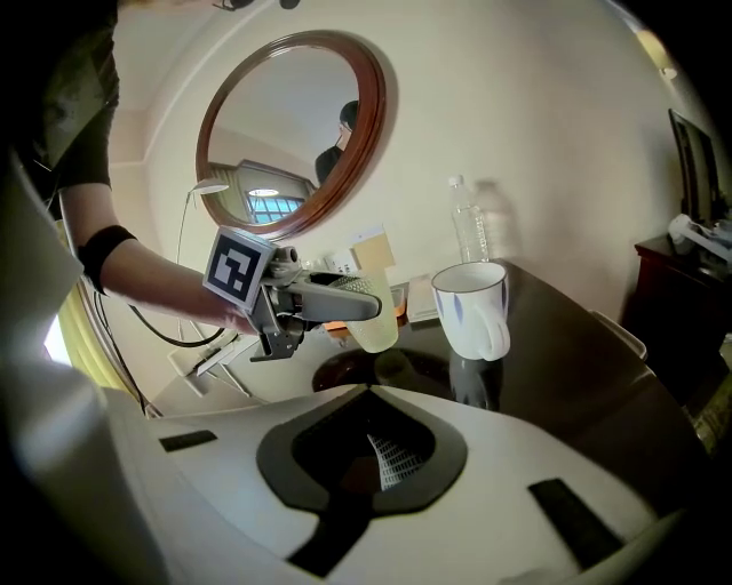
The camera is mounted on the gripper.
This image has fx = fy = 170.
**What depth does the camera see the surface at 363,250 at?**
482mm or so.

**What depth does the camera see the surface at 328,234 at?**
483mm or so.

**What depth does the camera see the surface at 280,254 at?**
187mm or so.

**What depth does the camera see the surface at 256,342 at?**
465mm or so.

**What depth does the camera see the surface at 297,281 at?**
174mm or so.

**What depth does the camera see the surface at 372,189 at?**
409mm or so.

